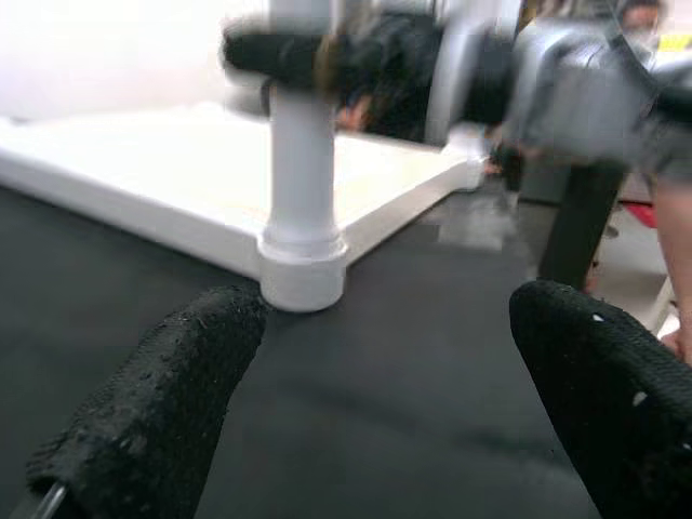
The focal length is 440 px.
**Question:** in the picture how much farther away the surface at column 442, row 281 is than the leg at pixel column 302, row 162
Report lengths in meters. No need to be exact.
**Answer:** The surface at column 442, row 281 sits 0.11 metres further back.

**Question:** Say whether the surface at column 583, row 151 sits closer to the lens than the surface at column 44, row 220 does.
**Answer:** yes

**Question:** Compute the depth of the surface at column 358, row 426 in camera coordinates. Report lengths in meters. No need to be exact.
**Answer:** About 0.22 metres.

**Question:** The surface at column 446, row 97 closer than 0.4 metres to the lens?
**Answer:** yes

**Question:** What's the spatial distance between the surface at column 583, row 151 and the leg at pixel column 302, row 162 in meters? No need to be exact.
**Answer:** Roughly 0.15 metres.

